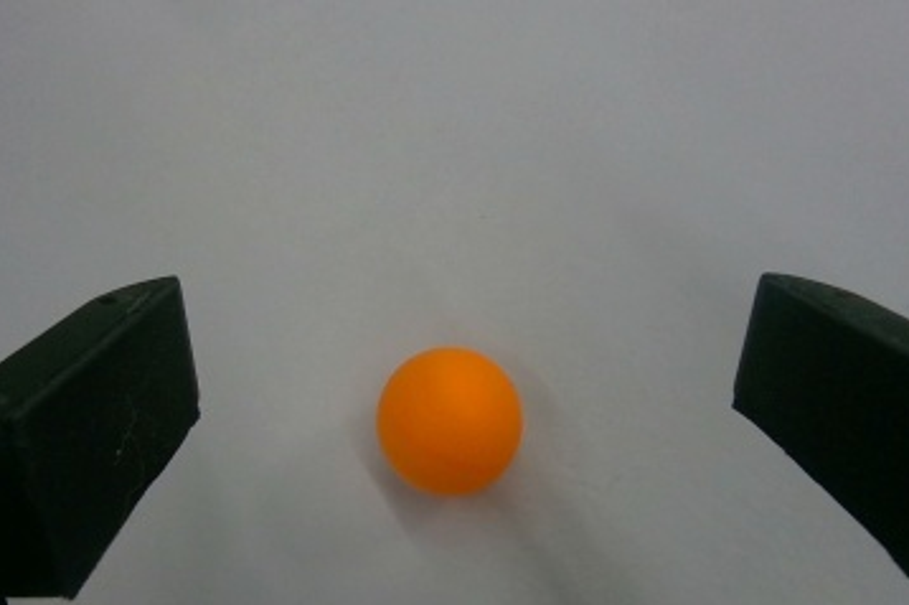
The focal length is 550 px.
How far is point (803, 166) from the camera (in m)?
0.213
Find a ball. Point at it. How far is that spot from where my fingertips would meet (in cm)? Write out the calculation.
Where the fingertips would meet: at (469, 336), depth: about 11.2 cm
Ball: at (448, 420), depth: about 14.1 cm
Forward = object depth - fingertip depth = 14.1 - 11.2 = 2.9 cm
Right of the fingertips: about -0.3 cm
Down from the fingertips: about 2.3 cm
Total distance = sqrt(forward^2 + right^2 + down^2) = sqrt(2.9^2 + (-0.3)^2 + 2.3^2) = 3.7 cm
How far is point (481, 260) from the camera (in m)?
0.199
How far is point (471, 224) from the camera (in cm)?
20.7
